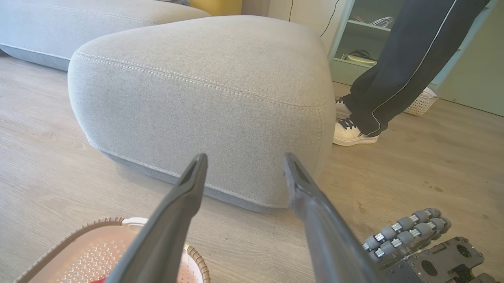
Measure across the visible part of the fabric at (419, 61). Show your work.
Real span ≈ 18.4 cm
Endpoints: (387, 41), (437, 73)
Span in pixels = √((437 - 387)² + (73 - 41)²) = 59 px
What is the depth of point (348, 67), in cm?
146.7
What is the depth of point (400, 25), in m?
0.583
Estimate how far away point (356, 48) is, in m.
1.459
